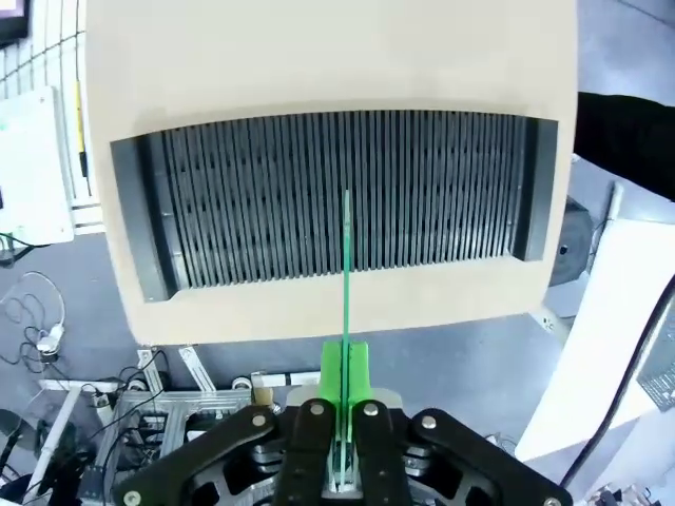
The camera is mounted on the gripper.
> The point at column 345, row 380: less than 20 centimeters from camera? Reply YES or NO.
YES
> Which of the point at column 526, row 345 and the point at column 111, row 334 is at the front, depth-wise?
The point at column 111, row 334
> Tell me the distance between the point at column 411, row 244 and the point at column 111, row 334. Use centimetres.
149.2 centimeters
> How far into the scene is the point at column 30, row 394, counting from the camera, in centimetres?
148.5 centimeters
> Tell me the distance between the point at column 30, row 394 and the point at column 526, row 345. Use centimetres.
271.6 centimeters
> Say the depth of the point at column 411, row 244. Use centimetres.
42.8 centimeters
